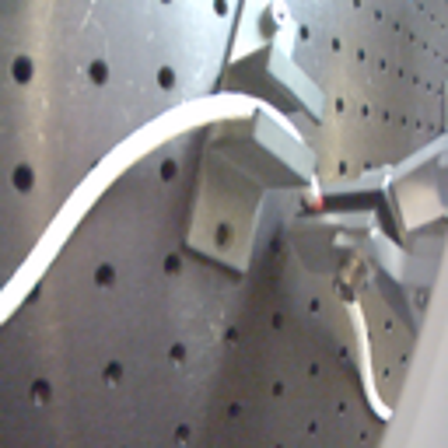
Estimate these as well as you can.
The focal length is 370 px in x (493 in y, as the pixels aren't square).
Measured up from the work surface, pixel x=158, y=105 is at 0.00 meters.
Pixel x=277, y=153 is 0.03 meters above the work surface.
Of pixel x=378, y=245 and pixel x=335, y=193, pixel x=335, y=193 is lower.
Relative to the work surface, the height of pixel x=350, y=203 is 0.04 meters.
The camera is 0.11 meters above the work surface.
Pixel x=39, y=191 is 0.00 meters above the work surface.
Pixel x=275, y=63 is 0.03 meters above the work surface.
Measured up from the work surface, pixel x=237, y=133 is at 0.02 meters.
